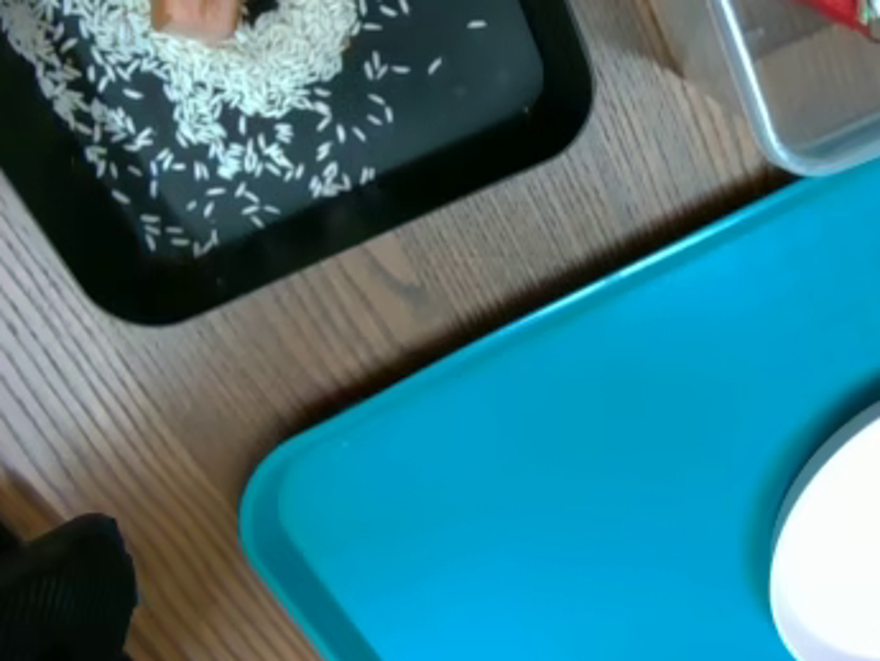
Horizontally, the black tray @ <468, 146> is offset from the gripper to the left.
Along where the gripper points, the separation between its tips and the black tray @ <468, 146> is 23.3 cm.
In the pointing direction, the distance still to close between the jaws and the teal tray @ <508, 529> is 21.9 cm.
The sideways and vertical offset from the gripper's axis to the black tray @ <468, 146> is 2.2 cm left and 2.5 cm down.
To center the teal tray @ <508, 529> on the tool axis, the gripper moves 0.8 cm left and 20.4 cm down.
